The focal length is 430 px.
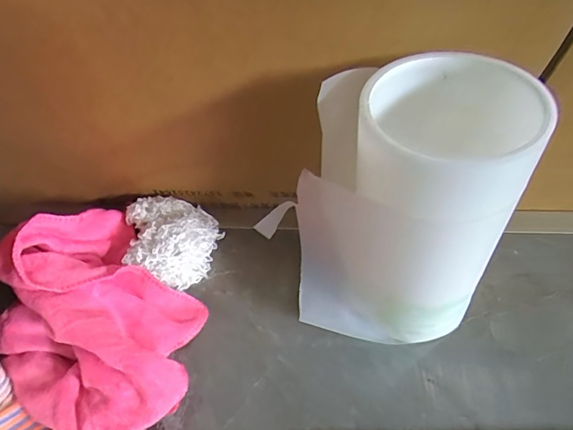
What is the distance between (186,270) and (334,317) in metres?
0.12

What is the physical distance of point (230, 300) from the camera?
349mm

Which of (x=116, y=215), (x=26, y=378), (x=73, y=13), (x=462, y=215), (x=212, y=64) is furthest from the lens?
(x=116, y=215)

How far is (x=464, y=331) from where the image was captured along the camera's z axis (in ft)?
1.08

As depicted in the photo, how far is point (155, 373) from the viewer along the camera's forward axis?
0.888 feet

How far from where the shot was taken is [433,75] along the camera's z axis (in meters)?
0.24

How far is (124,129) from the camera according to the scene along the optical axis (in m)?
0.31

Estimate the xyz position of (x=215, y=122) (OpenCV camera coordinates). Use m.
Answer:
(-0.049, -0.063, 0.296)

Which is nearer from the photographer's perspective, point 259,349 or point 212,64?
point 212,64

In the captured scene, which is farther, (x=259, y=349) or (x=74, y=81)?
(x=259, y=349)

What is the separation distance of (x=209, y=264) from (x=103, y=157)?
0.388 feet

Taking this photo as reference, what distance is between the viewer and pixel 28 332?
306mm

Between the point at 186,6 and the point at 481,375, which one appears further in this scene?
the point at 481,375

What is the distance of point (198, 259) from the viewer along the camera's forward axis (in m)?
0.35

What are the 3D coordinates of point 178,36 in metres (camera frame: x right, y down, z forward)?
(-0.059, -0.097, 0.234)

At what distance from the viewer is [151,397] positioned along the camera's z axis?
0.868 feet

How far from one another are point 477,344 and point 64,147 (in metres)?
0.34

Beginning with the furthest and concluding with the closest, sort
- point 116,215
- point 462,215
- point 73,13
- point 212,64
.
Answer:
1. point 116,215
2. point 212,64
3. point 73,13
4. point 462,215

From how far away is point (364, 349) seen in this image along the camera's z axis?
1.062 ft

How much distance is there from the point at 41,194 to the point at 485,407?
403 mm

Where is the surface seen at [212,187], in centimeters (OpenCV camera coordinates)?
(-6.4, -2.4, 37.3)

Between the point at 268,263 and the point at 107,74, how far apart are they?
0.616 ft

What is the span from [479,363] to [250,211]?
0.23m
